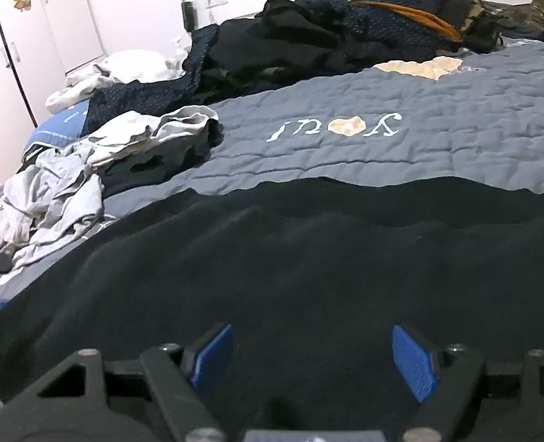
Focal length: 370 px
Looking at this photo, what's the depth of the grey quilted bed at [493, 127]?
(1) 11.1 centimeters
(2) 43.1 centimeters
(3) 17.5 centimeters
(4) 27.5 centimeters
(2)
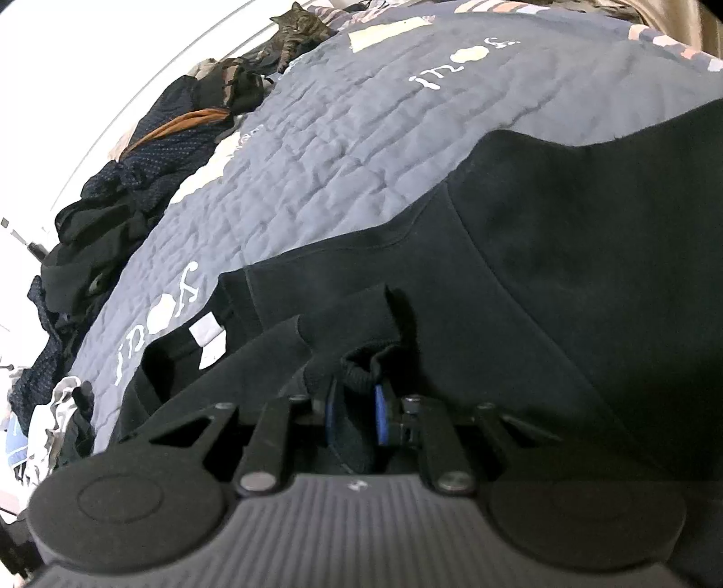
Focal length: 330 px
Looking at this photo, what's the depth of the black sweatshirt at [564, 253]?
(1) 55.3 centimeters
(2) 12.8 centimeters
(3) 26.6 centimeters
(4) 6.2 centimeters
(2)
